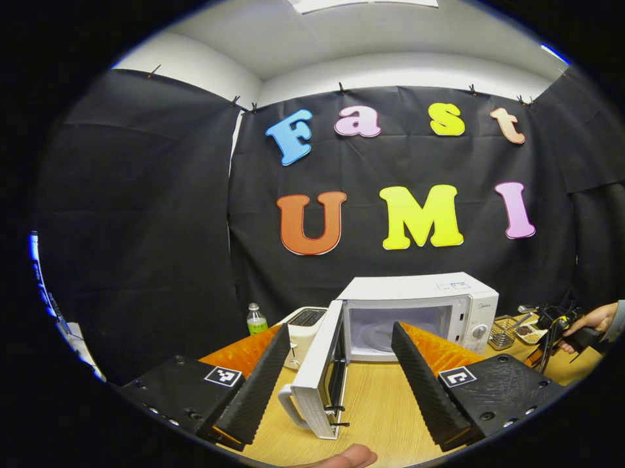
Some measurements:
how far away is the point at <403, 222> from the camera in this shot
754 mm
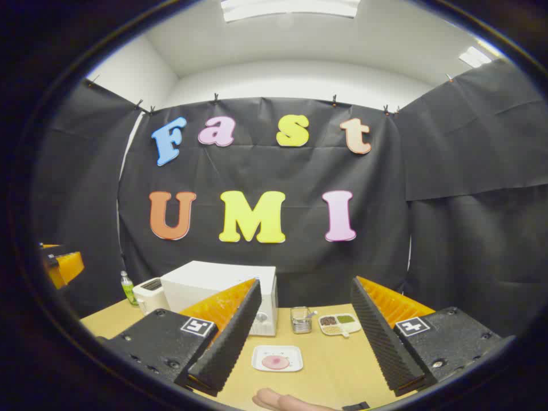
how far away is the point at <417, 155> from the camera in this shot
778 mm
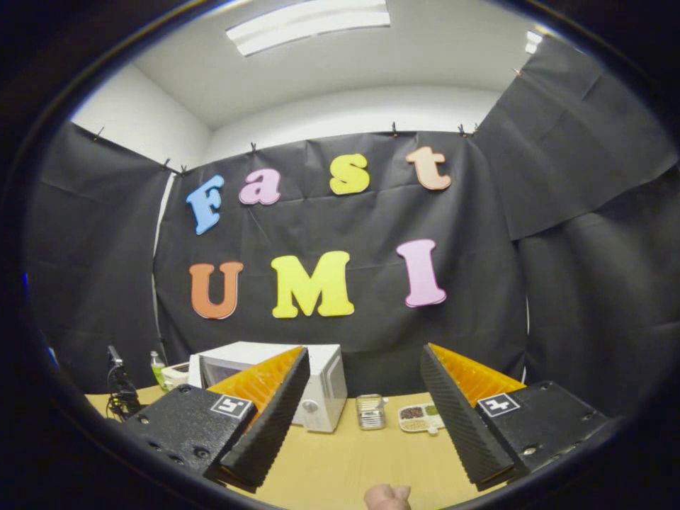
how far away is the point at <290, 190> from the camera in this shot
1052 mm
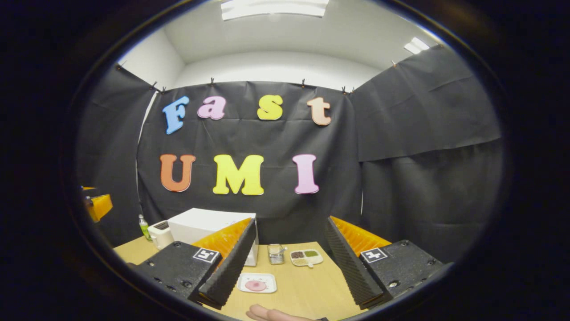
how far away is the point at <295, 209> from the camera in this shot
900 mm
